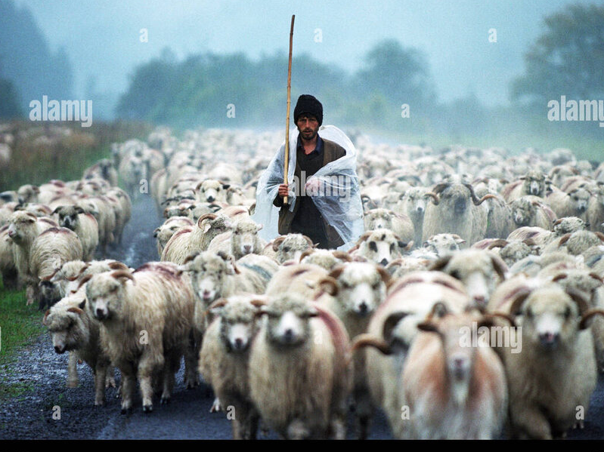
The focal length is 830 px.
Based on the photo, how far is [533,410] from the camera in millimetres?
5250

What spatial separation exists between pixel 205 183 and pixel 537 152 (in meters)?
24.2

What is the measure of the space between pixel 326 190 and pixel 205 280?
2248 mm

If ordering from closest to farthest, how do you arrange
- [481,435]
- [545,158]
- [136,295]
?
[481,435] → [136,295] → [545,158]

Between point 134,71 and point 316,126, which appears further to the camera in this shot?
point 134,71

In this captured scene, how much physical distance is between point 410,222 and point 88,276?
587 centimetres

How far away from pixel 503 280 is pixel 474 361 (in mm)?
1576

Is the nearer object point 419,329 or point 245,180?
point 419,329

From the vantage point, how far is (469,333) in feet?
15.3

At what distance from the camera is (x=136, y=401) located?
757 cm

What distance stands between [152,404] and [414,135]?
50.6m

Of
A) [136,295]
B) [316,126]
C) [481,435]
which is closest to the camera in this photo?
[481,435]

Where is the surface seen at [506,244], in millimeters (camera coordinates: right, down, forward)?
(2158, 191, 8672)

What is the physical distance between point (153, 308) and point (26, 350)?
303 centimetres

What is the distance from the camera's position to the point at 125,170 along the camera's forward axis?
937 inches

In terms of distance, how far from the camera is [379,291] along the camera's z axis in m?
6.04

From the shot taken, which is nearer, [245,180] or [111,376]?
[111,376]

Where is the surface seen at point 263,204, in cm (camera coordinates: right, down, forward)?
(-44, -25, 943)

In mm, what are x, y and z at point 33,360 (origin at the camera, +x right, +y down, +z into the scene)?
(-2950, 1479, 9178)

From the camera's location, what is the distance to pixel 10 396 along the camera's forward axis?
312 inches

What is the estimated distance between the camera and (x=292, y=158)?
8.96m

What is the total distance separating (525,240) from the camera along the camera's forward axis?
923cm

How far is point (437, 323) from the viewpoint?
15.3 feet
